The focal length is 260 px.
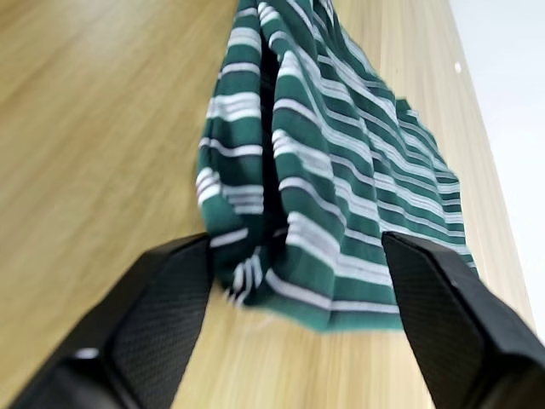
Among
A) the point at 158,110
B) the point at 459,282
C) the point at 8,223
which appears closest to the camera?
the point at 459,282

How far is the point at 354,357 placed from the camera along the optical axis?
6.13 inches

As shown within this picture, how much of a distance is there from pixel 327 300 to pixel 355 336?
0.235 feet

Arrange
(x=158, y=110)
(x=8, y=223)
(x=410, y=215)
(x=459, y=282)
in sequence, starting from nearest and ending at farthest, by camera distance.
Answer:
(x=459, y=282) → (x=8, y=223) → (x=158, y=110) → (x=410, y=215)

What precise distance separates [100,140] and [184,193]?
3.6 centimetres

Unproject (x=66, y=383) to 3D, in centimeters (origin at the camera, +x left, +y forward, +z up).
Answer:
(3.7, 4.4, -2.8)

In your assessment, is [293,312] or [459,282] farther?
[293,312]

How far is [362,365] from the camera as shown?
15.8 cm

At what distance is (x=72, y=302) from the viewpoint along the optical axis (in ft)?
0.29

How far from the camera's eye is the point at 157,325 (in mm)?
62

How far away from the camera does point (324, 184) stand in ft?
0.39

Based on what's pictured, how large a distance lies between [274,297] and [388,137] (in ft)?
0.63

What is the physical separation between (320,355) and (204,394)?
0.07 m

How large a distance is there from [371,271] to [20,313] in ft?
0.48

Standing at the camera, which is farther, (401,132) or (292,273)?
(401,132)

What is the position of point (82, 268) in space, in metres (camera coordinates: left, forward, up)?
(0.069, 0.091, -0.017)

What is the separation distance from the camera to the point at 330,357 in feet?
0.47

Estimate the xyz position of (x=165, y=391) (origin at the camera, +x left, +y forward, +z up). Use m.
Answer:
(0.028, 0.064, -0.042)

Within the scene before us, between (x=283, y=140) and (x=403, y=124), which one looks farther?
(x=403, y=124)

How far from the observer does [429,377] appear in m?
0.07

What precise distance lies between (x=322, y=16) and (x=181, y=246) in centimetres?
22.6

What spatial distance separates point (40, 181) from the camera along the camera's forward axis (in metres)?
0.09

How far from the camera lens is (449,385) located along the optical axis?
0.06 metres
